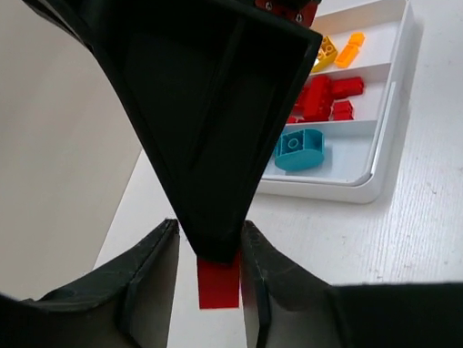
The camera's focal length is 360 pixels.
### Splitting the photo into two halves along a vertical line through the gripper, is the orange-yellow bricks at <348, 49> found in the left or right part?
Right

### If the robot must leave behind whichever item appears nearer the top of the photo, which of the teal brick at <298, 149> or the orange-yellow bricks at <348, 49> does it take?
The teal brick

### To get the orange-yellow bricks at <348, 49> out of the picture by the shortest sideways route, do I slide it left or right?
Right

